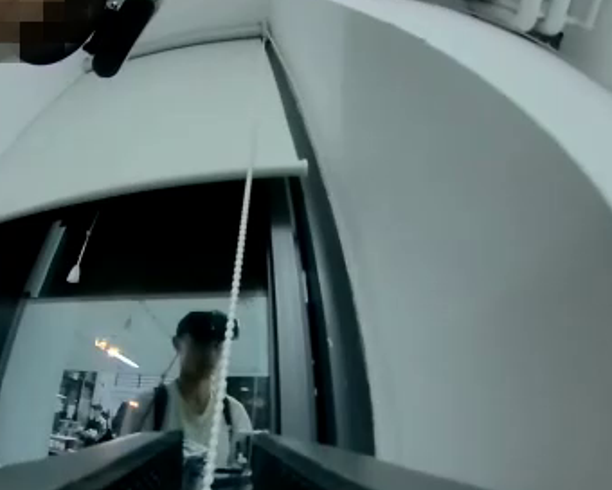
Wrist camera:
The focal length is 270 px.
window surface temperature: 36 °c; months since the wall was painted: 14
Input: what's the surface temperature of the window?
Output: the window's surface temperature is 36 °c.
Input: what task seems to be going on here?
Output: it looks like someone is using a gripper to work a roller blind at a window.
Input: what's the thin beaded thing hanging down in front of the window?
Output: a white bead chain
Input: I'd like to know the distance between the spot at pixel (211, 172) and the white blind at (126, 141). [mm]
Output: approximately 221 mm
Input: How do the spot at pixel (6, 168) and the spot at pixel (11, 116) compare, which is closer to the camera?
Output: the spot at pixel (6, 168)
Input: Estimate depth: the white blind at (126, 141). [mm]
Output: approximately 435 mm
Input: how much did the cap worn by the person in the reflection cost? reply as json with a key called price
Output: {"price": "can't tell from the photo"}
